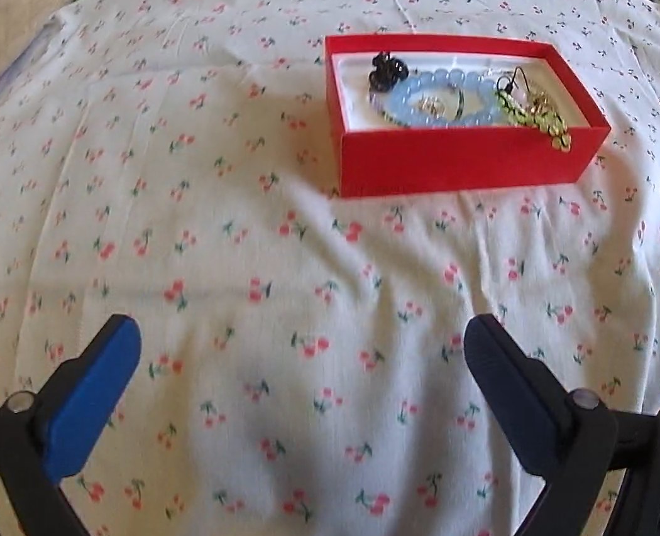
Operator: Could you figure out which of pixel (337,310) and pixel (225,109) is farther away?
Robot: Pixel (225,109)
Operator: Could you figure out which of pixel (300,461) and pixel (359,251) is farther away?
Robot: Pixel (359,251)
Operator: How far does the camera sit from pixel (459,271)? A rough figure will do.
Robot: Approx. 212 mm
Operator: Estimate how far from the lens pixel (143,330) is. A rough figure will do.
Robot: Approx. 193 mm
